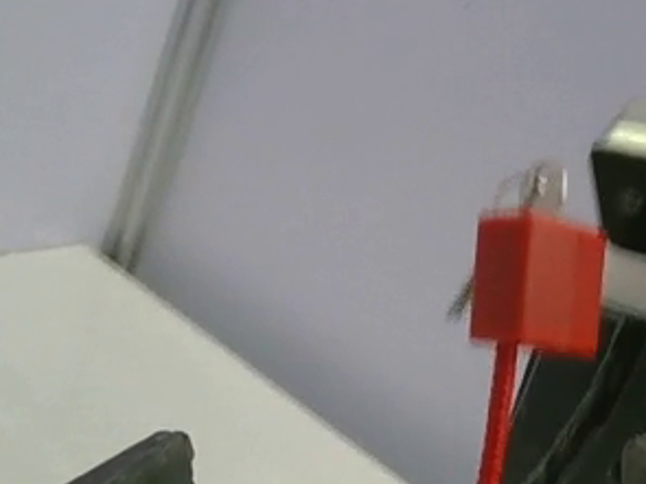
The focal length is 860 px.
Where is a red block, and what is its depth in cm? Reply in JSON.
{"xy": [537, 290], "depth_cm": 18.0}
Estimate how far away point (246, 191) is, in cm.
83.6
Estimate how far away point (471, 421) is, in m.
0.776
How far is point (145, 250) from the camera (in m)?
0.915
